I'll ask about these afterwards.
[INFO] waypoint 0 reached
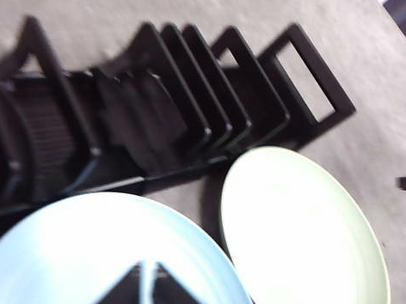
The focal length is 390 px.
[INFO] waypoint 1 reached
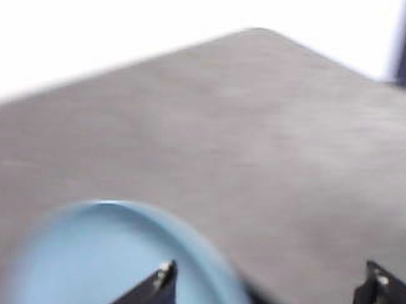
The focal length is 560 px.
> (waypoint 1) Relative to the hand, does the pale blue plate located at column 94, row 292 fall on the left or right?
Left.
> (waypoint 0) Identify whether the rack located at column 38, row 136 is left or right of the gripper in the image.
I'd say left.
